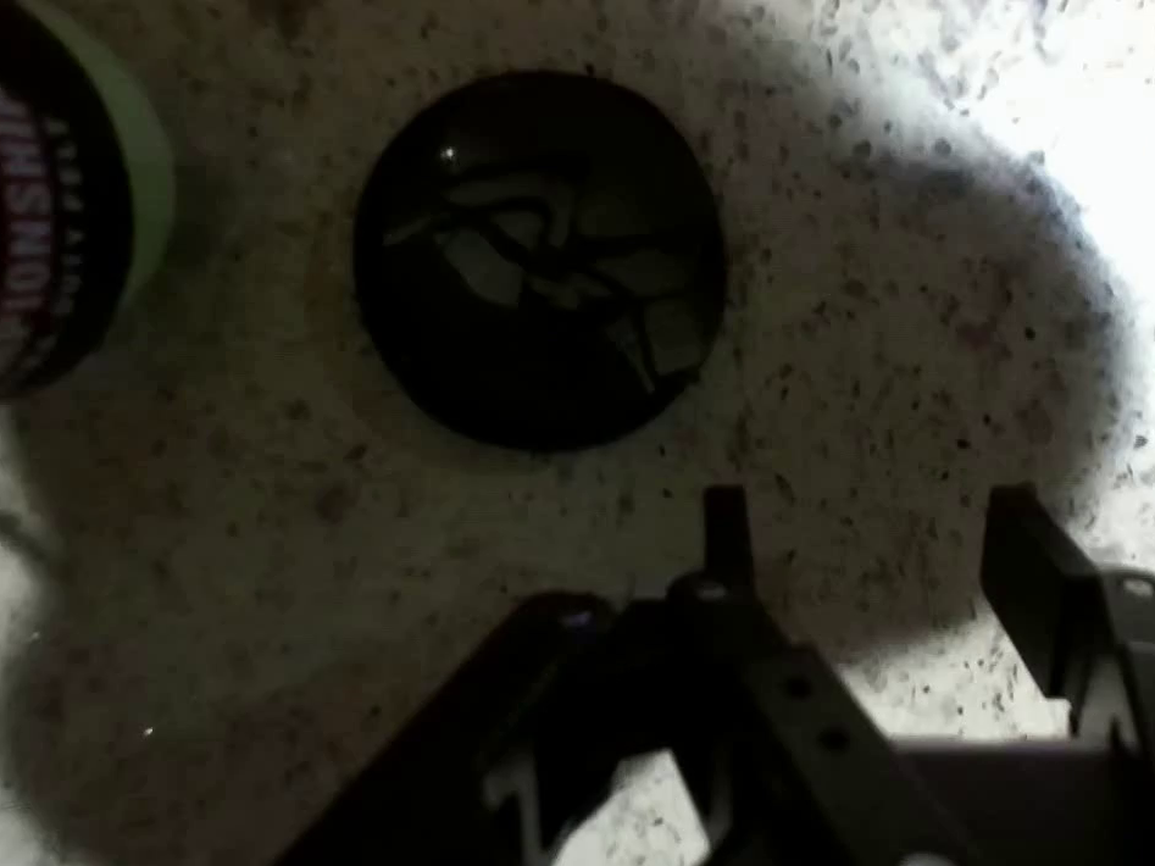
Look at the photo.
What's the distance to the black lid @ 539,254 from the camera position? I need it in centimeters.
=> About 17.8 centimeters.
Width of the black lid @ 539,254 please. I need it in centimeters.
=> About 7.4 centimeters.
